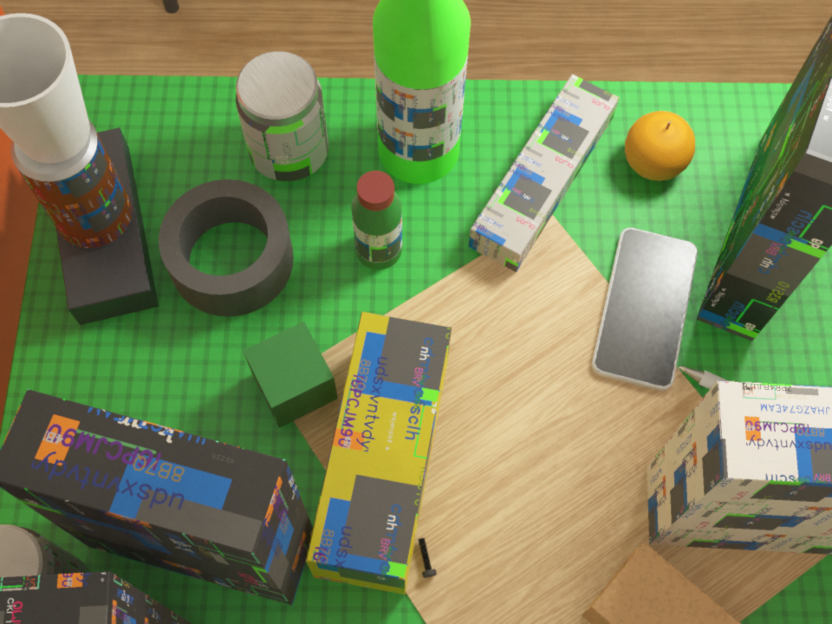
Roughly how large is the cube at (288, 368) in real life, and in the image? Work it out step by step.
Actual size ≈ 7.1 cm
Endpoints: (273, 336), (310, 411)
Size in the image = √((310 - 273)² + (411 - 336)²) = 84 px
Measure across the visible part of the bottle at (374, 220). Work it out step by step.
Actual size ≈ 4.0 cm
Endpoints: (353, 220), (401, 220)
Size in the image = 401 - 353 = 48 px
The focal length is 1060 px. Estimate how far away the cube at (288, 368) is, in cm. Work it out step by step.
Distance from the camera = focal length × actual size / size in the image = 1060 × 7.1 / 84 = 89.6 cm
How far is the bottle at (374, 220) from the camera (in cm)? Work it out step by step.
Distance from the camera = focal length × actual size / size in the image = 1060 × 4.0 / 48 = 88.3 cm
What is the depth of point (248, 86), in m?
0.895
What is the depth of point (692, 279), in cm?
93.5
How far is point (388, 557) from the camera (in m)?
0.770
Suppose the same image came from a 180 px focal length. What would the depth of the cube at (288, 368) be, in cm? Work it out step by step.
Distance from the camera = focal length × actual size / size in the image = 180 × 7.1 / 84 = 15.2 cm
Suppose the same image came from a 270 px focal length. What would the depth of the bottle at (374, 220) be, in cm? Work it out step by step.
Distance from the camera = focal length × actual size / size in the image = 270 × 4.0 / 48 = 22.5 cm
